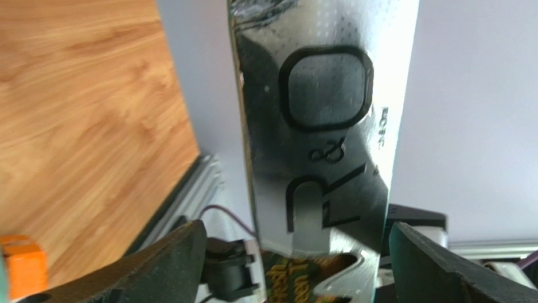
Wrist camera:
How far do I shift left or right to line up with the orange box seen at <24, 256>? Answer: Estimate: 23.7 cm to the left.
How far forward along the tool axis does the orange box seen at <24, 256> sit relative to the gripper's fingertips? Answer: Roughly 7.1 cm ahead of the tips.
